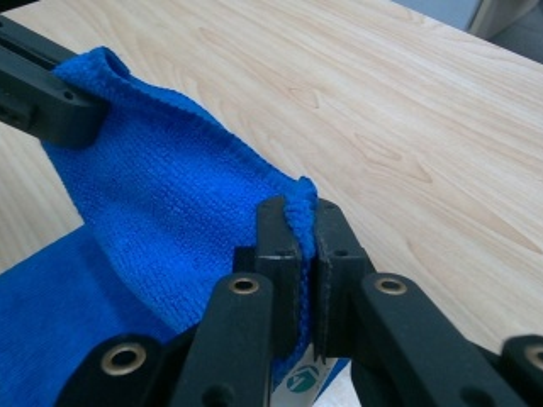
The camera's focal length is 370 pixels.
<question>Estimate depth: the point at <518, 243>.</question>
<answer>Around 21 centimetres.</answer>
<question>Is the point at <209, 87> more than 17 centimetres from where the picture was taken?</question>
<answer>yes</answer>
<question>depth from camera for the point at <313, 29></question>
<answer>The depth is 35 centimetres.</answer>
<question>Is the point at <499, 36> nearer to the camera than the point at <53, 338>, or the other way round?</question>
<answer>It's the point at <53, 338>.</answer>
